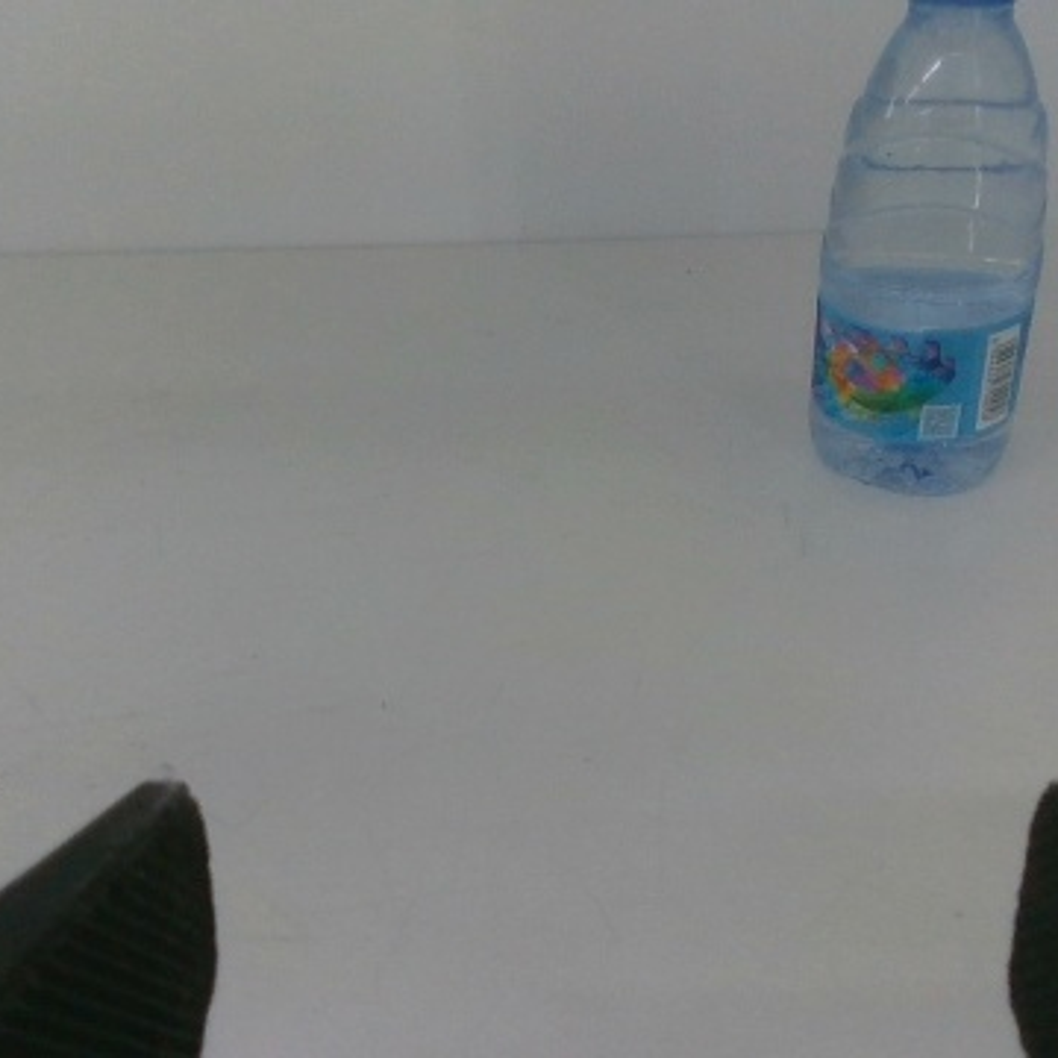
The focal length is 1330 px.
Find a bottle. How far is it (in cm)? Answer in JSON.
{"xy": [938, 195], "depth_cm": 38.5}
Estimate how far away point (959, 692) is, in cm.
36.3
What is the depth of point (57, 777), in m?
0.348
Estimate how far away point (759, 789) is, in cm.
33.7
